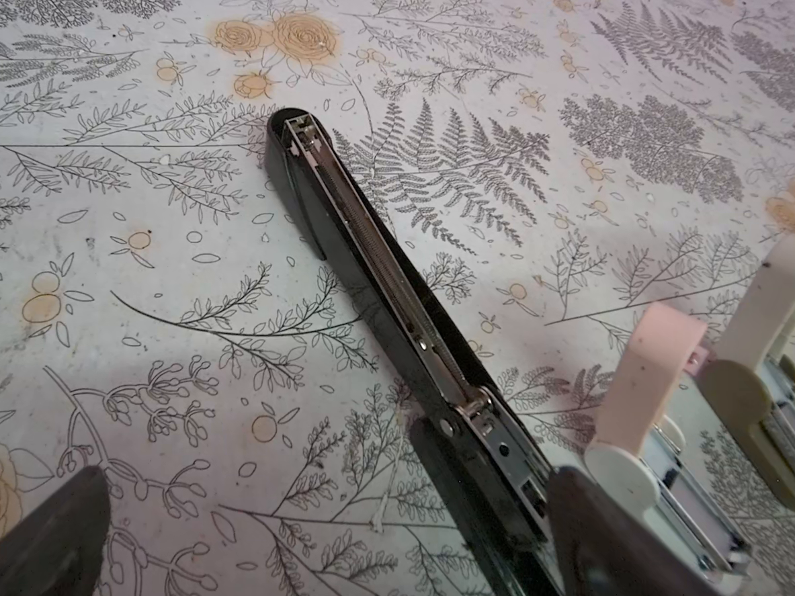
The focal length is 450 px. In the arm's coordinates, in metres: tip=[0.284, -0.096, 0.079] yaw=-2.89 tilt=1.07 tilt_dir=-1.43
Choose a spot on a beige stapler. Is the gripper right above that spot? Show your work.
Beige stapler: at (766, 368)
Spot straight below the gripper: (285, 519)
Error right in the image ≈ 0.210 m
Error up in the image ≈ 0.054 m
Image right, in the arm's axes = (cos(yaw), sin(yaw)) = (cos(-2.89), sin(-2.89)) = (-0.969, -0.249)
Image up, in the arm's axes = (-sin(yaw), cos(yaw)) = (0.249, -0.969)
Move = error right × image right + error up × image up = 0.210 × (-0.969, -0.249) + 0.054 × (0.249, -0.969) = (-0.190, -0.105) m
Goal = tip + move = (0.284, -0.096) + (-0.190, -0.105) = (0.094, -0.201) m
Distance to move = √((-0.190)² + (-0.105)²) = 0.217 m
Lined up (within 0.02 m)? 0.217 ≥ 0.02, so no
